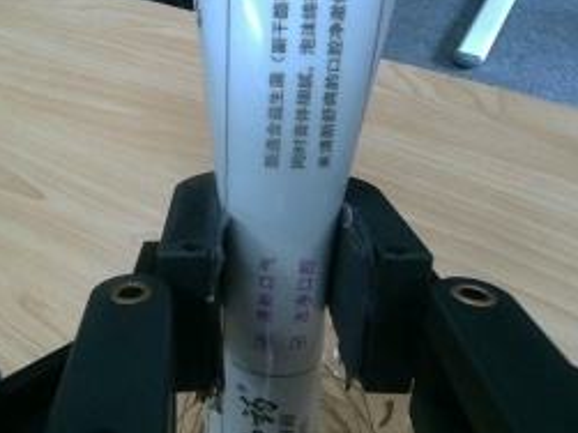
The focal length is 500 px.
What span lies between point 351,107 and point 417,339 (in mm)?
37

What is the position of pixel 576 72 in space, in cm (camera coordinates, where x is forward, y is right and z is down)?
(124.3, 66.4, -33.8)

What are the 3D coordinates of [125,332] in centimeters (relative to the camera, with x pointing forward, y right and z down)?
(6.3, -2.1, 1.5)

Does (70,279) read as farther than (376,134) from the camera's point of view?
No

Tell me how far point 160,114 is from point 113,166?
5.0cm

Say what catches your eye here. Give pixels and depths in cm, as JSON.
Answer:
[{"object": "upright white tube", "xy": [289, 90], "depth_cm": 7.5}]

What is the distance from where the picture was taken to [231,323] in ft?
0.31

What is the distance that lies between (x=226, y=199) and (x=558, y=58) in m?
1.41

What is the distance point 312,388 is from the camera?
102mm

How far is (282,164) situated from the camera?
8.1 cm

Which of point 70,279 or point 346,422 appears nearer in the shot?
point 346,422

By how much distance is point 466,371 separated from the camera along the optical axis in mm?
64

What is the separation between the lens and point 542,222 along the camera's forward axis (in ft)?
0.88

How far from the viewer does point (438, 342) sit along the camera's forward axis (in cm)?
7.2

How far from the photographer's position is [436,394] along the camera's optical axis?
76 millimetres

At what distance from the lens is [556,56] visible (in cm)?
127.7

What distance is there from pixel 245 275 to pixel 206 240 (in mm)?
14

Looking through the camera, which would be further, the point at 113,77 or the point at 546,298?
the point at 113,77
